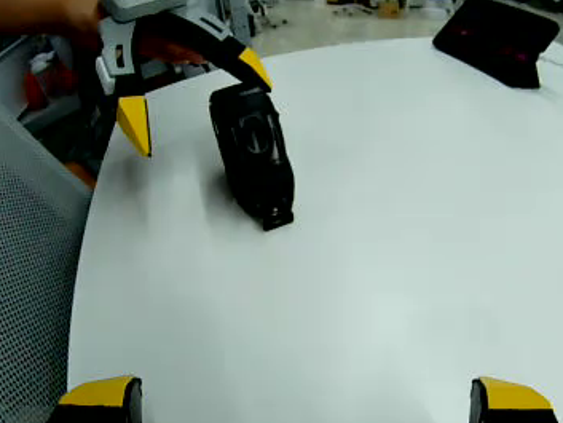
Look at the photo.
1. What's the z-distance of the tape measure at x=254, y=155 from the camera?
226 mm
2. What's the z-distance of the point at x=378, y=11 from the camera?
3450 mm
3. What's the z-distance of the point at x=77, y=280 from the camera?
229 mm
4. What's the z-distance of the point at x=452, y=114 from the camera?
342 mm
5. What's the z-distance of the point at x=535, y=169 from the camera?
256 mm
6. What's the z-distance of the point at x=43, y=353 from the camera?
193 mm
